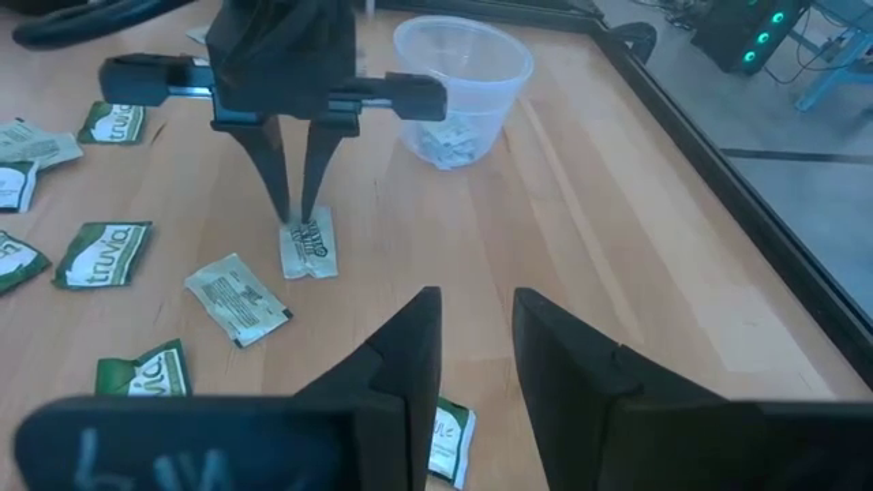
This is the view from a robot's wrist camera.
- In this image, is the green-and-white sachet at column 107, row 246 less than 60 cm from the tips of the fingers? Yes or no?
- yes
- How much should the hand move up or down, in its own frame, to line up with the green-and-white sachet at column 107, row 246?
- down by 3.7 cm
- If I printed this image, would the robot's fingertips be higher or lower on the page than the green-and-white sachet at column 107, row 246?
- lower
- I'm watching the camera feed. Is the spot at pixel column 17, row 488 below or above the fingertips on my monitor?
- below
